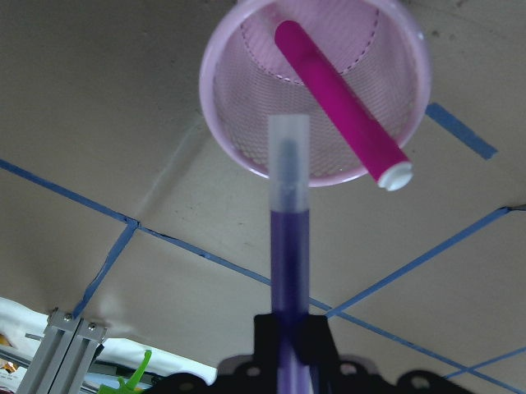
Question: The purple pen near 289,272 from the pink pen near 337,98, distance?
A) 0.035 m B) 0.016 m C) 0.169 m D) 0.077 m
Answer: D

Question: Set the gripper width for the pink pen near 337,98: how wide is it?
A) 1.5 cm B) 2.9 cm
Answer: A

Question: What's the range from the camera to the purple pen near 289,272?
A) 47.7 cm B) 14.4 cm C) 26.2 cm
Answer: B

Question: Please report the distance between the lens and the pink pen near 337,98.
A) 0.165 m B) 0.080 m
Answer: A

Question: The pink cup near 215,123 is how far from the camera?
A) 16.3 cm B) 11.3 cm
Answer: A

